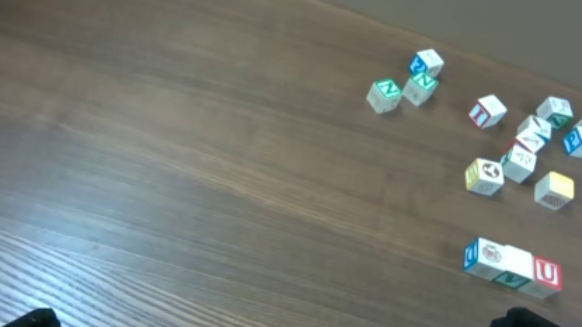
| farther one between the spot at (519, 197) and the spot at (197, 281) | spot at (519, 197) |
| camera-to-spot at (384, 107) distance (cm) | 58.4 |
| direct distance the spot at (190, 288)–the spot at (192, 249) (cm) | 3.9 |
| camera-to-spot at (192, 249) distance (cm) | 43.7 |
| viewer distance to the spot at (190, 288) (cm) | 41.5 |
